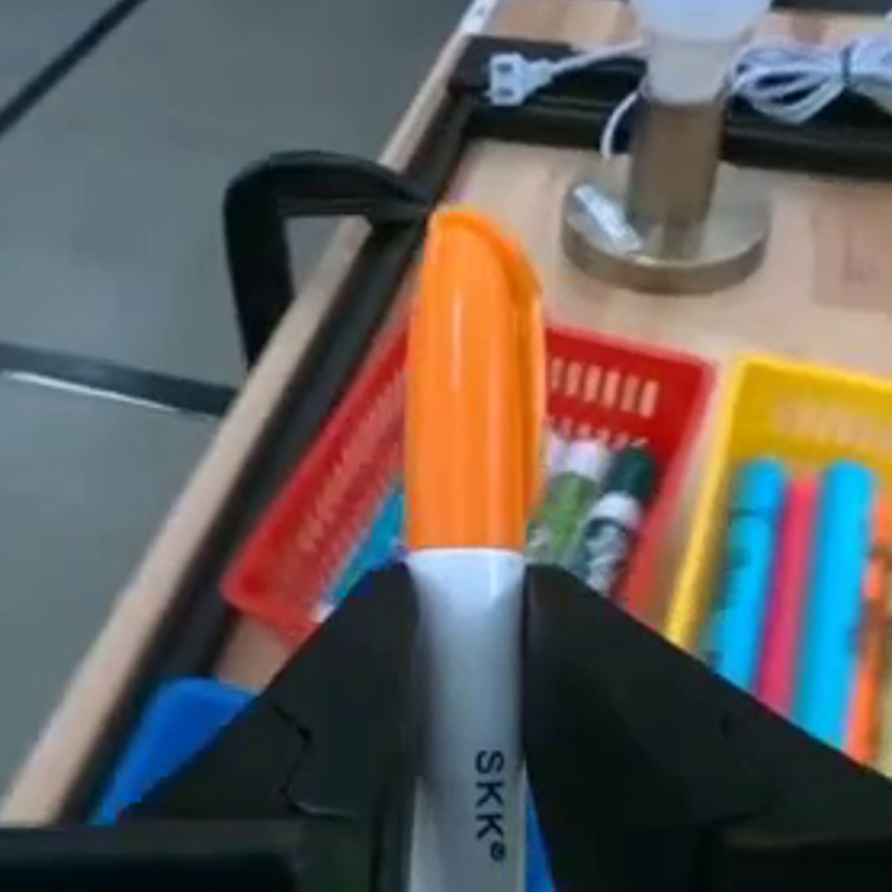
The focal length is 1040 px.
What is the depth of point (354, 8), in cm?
281.5
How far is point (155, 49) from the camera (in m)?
2.730
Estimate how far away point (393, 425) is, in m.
0.383
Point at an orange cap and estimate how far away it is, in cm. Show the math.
Pixel: (476, 332)
Endpoints: (409, 380), (540, 380)
Span in the image = 540 - 409 = 131 px
True span ≈ 1.4 cm
Depth = focal length * true span / span in the image = 1040 * 1.4 / 131 = 11.1 cm
